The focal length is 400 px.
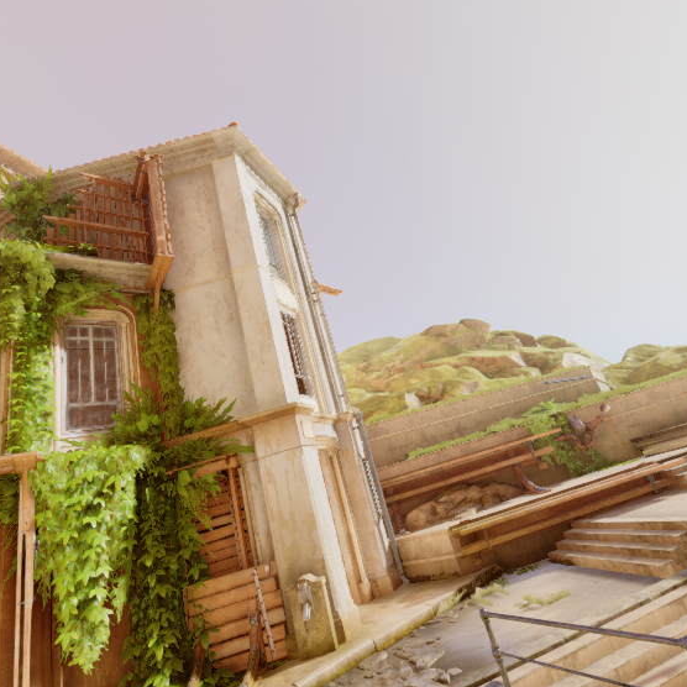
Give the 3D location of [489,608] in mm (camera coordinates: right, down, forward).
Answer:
(2712, 4891, 7182)

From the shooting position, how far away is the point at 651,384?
1319cm

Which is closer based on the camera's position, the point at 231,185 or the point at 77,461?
the point at 77,461

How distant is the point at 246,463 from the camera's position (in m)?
8.60

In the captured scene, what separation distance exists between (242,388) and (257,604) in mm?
4347

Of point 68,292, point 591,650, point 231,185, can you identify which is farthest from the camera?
point 231,185

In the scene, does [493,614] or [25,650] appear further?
[25,650]

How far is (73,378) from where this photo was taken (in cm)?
1356

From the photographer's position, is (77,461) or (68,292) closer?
(77,461)

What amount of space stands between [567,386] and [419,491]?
753 cm

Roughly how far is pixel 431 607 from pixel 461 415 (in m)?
7.44

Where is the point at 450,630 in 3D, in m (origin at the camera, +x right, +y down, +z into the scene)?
(1.86, 4.96, 6.76)

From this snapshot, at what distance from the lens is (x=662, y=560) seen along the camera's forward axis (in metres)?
6.29

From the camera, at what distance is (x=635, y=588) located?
19.8 feet

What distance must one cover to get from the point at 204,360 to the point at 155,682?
6.05m

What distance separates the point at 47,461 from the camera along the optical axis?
7596mm

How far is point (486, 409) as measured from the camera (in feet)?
46.9

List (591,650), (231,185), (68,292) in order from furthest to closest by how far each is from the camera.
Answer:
(231,185) → (68,292) → (591,650)

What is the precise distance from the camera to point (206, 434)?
8820mm

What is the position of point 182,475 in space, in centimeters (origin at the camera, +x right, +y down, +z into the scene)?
(-337, 276, 850)

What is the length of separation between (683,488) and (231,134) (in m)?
15.0

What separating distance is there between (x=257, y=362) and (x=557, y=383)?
38.8 feet

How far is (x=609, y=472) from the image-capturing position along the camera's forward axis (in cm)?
1055
